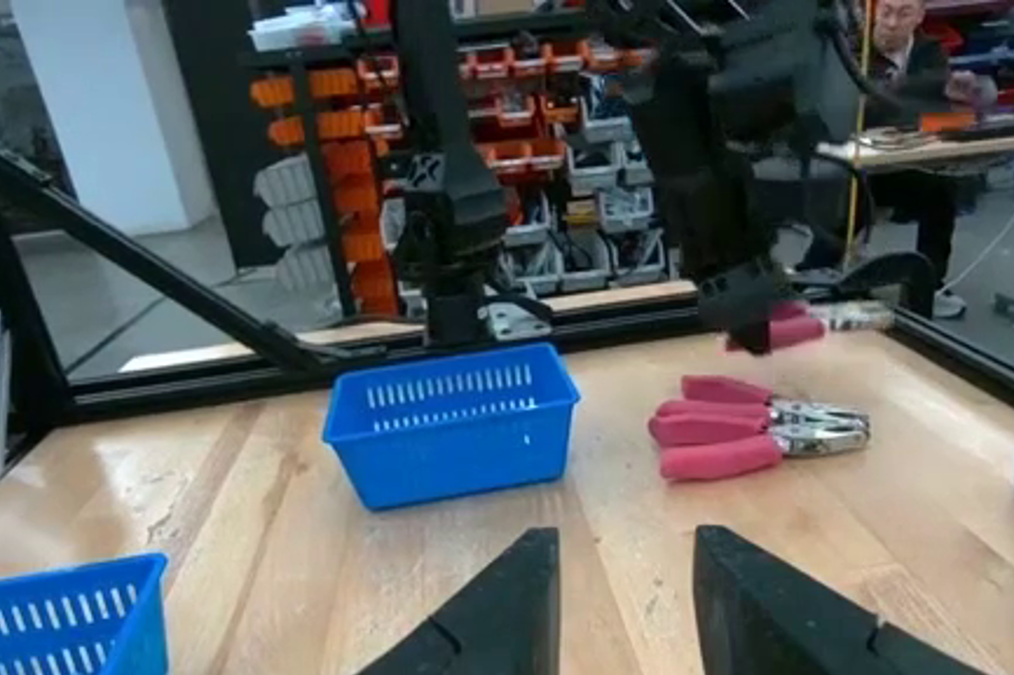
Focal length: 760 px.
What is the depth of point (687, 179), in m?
0.473
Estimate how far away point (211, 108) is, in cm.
341.9
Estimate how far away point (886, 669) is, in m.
0.065
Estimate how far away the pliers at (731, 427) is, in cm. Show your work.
Actual span: about 13.7 cm
Endpoints: (649, 427), (867, 427)
Apparent span = 867 - 649 = 218 px
Depth = focal length * actual span / apparent span = 760 * 13.7 / 218 = 47.8 cm
